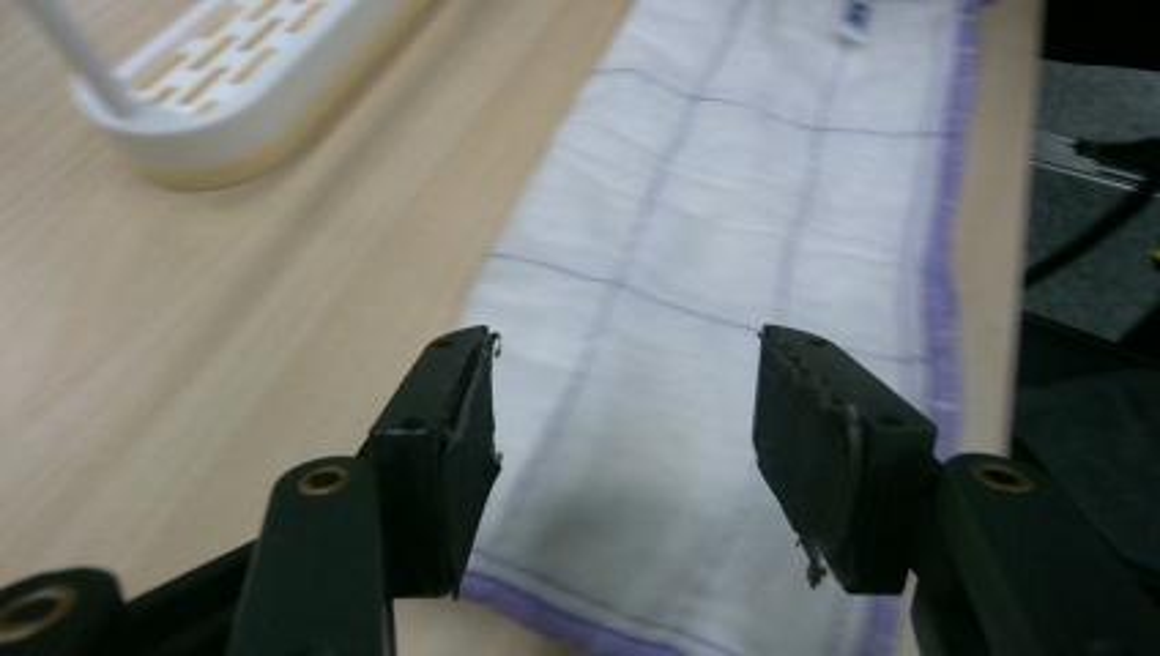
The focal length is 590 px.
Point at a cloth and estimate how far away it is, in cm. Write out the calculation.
Position in the image: (712, 274)
Edge pixels: (466, 311), (950, 336)
Span in the image = sqrt((950 - 466)^2 + (336 - 311)^2) = 485 px
Physical span: about 14.0 cm
Depth = focal length * physical span / span in the image = 590 * 14.0 / 485 = 17.0 cm
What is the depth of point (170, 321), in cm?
16.9
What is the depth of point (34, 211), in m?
0.188
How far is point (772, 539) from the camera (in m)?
0.141
